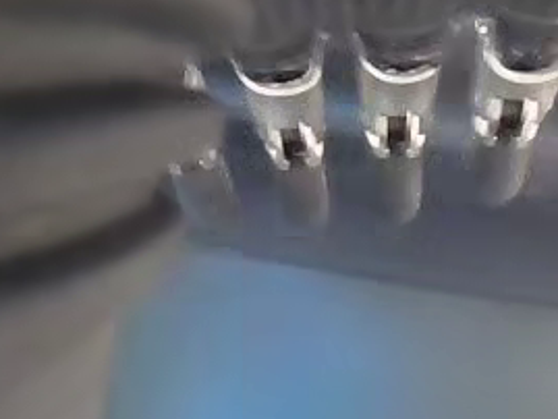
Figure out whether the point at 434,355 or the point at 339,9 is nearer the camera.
point at 339,9
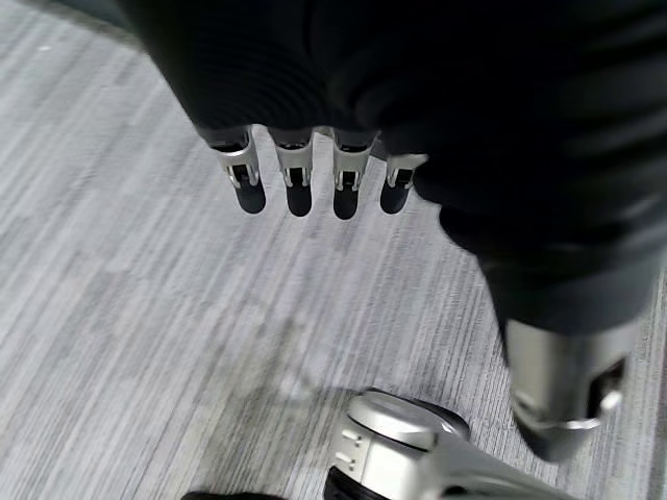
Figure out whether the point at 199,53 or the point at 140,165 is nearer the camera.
point at 199,53
